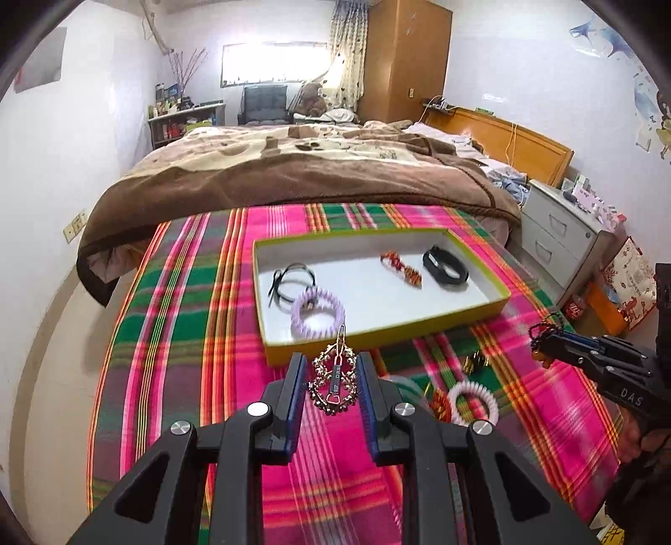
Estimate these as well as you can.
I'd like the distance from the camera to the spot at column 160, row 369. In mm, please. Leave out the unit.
187

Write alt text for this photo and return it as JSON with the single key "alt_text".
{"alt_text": "A robot gripper reaches over a table with a plaid cloth, where hair ties and other accessories lie in and around a shallow tray, with a bed behind."}

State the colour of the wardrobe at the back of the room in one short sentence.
The wardrobe is brown.

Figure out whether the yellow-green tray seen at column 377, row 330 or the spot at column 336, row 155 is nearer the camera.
yellow-green tray seen at column 377, row 330

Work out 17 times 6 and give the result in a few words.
It is 102.

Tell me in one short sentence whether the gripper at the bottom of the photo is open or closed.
The gripper's jaws are open.

